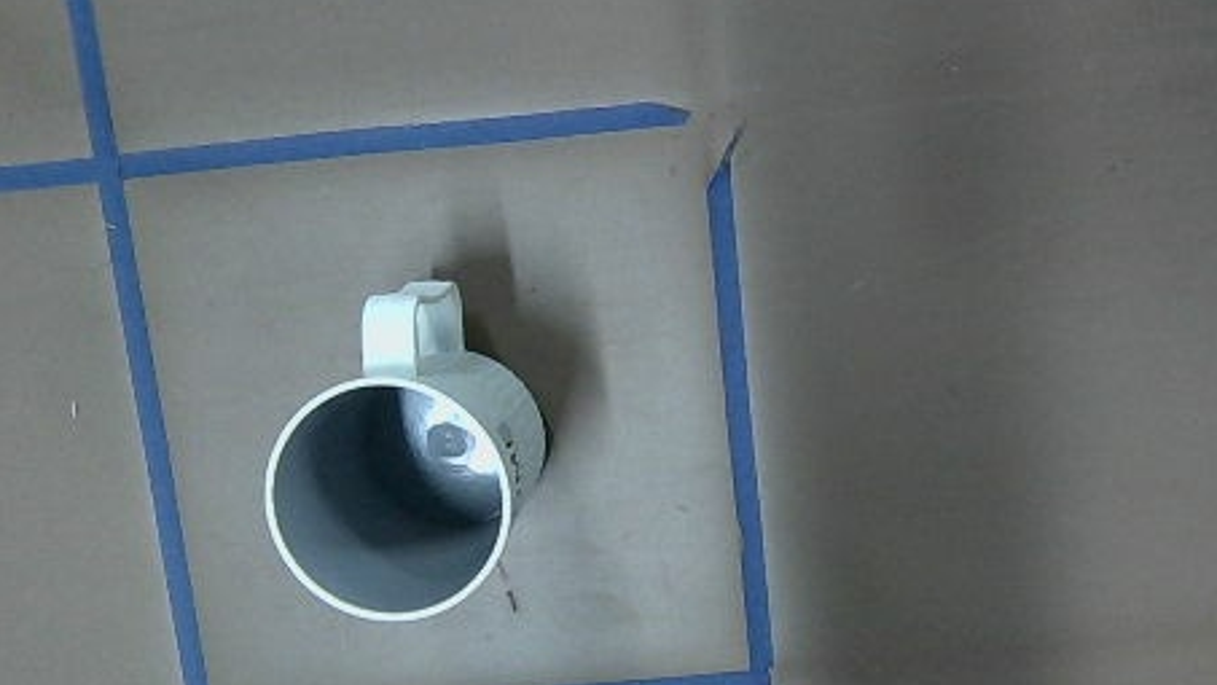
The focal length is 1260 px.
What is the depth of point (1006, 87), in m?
0.487
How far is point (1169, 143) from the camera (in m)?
0.490
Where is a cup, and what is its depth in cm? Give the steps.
Location: (398, 476)
Endpoints: (323, 597), (482, 355)
Apparent size = √((482 - 323)² + (597 - 355)²) = 290 px
Physical size ≈ 10.7 cm
Distance = focal length · physical size / apparent size = 1260 · 10.7 / 290 = 46.5 cm
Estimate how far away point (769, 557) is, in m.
0.520
